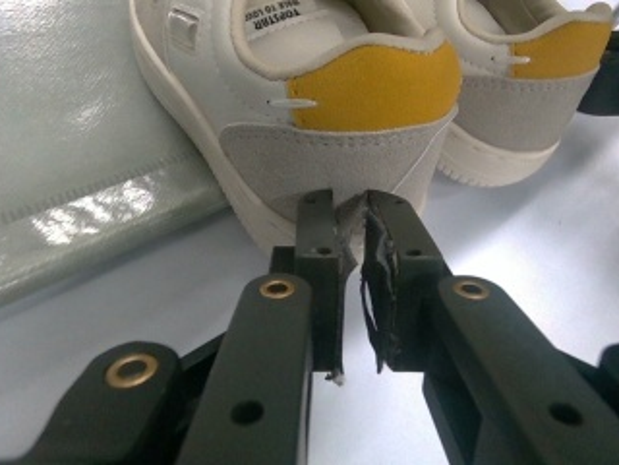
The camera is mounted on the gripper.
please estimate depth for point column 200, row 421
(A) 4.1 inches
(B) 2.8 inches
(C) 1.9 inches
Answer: (C)
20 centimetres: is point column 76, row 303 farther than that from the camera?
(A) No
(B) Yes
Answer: (A)
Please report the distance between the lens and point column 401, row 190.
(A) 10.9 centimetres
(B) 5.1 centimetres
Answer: (A)
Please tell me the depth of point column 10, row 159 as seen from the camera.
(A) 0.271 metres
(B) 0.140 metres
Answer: (B)
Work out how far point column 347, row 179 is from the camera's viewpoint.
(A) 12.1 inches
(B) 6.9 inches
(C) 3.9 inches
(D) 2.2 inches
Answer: (C)
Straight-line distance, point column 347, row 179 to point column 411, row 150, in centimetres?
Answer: 1.7 centimetres
